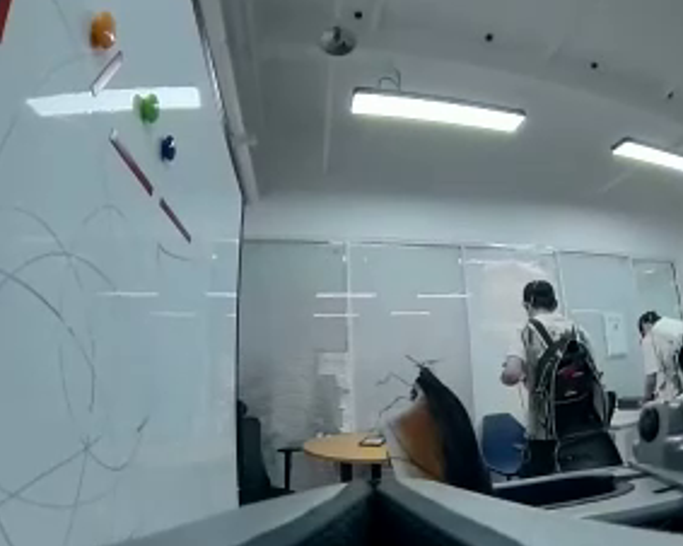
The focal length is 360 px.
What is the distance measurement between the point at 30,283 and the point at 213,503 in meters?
0.566

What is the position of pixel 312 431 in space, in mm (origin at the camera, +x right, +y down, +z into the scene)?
(-250, 1300, 2838)

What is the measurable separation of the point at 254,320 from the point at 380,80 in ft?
7.523

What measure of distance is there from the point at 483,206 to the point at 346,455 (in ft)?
9.052

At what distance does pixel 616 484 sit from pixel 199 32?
68.8cm

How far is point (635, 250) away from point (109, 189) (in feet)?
16.559

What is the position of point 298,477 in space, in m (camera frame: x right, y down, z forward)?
(-0.346, 1.540, 2.515)

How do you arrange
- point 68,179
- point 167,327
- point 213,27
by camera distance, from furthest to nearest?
point 213,27 > point 167,327 > point 68,179

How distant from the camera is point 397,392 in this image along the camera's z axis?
298.5cm

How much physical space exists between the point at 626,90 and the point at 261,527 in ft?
14.611

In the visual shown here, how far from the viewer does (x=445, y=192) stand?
3.569 meters

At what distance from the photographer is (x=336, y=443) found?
234.0 cm

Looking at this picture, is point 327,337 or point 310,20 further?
point 327,337

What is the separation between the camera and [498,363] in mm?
3135

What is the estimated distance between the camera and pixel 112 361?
0.285 m

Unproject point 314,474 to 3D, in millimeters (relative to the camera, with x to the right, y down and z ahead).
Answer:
(-218, 1528, 2532)

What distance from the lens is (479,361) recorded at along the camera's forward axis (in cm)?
312.9

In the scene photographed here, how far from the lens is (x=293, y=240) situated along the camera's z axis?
3.277m

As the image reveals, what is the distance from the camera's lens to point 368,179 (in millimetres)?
3515

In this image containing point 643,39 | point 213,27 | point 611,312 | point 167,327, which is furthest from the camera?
point 611,312

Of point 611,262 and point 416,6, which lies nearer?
point 416,6

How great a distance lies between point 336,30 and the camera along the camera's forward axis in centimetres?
179.9

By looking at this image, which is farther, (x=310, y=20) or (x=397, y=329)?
(x=397, y=329)
